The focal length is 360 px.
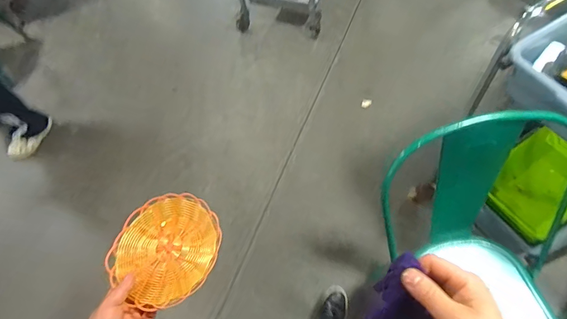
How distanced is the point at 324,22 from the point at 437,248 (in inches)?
64.51

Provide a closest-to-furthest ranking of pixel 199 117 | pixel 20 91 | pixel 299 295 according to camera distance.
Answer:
pixel 299 295
pixel 199 117
pixel 20 91

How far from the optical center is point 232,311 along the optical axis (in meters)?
1.403

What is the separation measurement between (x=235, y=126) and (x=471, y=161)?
1.241 m

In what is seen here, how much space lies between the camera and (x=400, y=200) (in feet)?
4.866

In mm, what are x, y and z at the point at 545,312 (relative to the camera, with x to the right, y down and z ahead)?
(639, 374, 869)

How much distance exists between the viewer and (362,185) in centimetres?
156.2

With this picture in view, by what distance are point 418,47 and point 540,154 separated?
79.3 cm

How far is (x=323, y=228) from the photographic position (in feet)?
4.929

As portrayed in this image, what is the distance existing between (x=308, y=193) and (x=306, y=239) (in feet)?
0.706

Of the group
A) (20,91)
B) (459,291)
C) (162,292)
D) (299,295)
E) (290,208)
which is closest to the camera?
(459,291)

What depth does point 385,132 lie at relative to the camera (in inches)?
67.35

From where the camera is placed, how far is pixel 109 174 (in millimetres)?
1864

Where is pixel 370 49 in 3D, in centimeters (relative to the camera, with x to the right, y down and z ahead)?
(48.1, -60.5, 198.7)

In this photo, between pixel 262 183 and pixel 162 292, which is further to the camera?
pixel 262 183

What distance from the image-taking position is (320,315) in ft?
4.172

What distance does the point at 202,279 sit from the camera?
1.808ft

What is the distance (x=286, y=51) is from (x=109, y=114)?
1020 mm

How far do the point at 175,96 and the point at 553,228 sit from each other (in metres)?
1.702

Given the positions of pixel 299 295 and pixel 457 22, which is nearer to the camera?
pixel 299 295

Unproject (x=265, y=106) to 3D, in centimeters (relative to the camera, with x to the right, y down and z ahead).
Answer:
(-9.1, -27.1, 187.3)

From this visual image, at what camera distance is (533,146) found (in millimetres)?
1390

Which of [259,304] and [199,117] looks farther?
[199,117]
